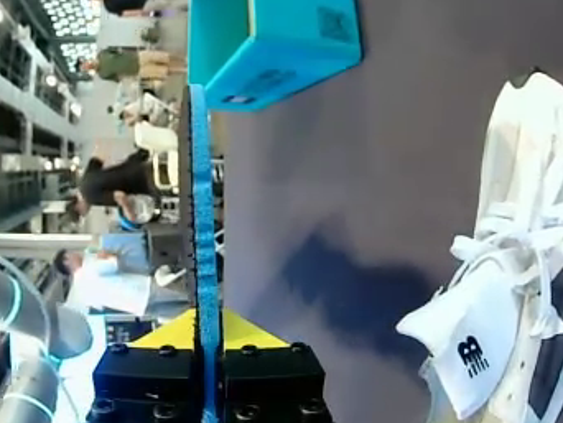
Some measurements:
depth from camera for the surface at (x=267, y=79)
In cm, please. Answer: Roughly 46.5 centimeters.
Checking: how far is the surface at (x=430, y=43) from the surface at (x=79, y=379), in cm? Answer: Roughly 227.1 centimeters.
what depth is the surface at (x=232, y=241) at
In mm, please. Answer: Roughly 879 millimeters.
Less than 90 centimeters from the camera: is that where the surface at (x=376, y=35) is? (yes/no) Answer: Yes.
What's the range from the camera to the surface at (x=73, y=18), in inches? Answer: Roughly 228.0 inches.
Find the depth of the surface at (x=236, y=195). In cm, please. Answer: Roughly 84.4 centimeters.
